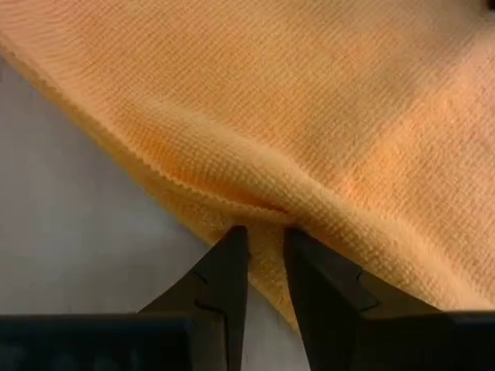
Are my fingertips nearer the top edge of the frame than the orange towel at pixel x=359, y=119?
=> no
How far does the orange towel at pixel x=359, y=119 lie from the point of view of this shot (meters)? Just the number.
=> 0.113
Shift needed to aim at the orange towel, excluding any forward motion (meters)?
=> right by 0.029; up by 0.037
